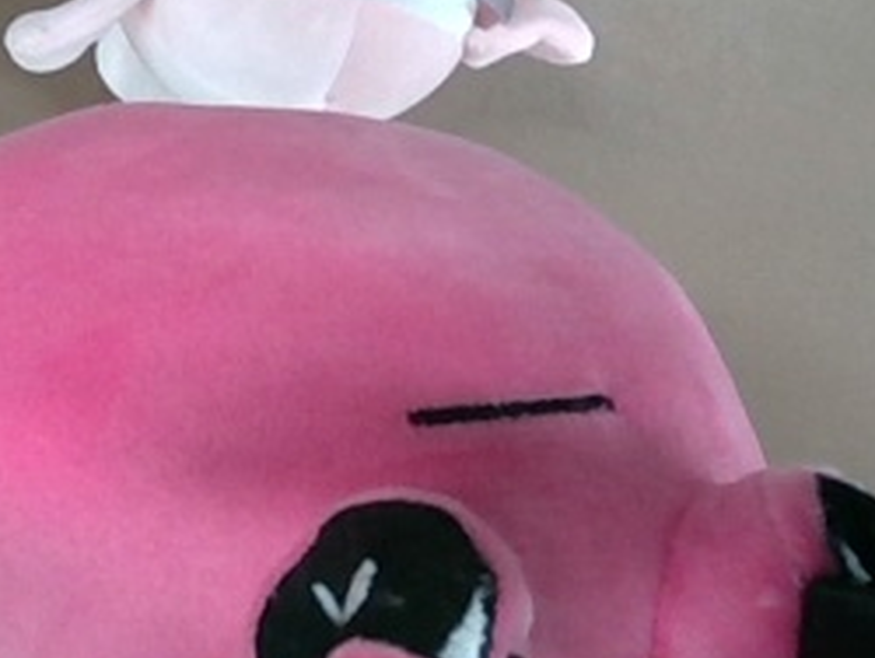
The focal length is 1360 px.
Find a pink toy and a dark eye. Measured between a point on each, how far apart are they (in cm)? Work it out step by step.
Pink toy: at (145, 404), depth ≈ 18.6 cm
Dark eye: at (390, 607), depth ≈ 14.8 cm
Gap in the image plane ≈ 4.1 cm
Depth gap = 18.6 - 14.8 = 3.8 cm
Total distance = √(gap in the image plane² + depth gap²) = √(4.1² + 3.8²) = 5.6 cm
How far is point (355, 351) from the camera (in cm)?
19.0
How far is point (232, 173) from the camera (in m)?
0.204
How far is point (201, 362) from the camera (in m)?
0.188
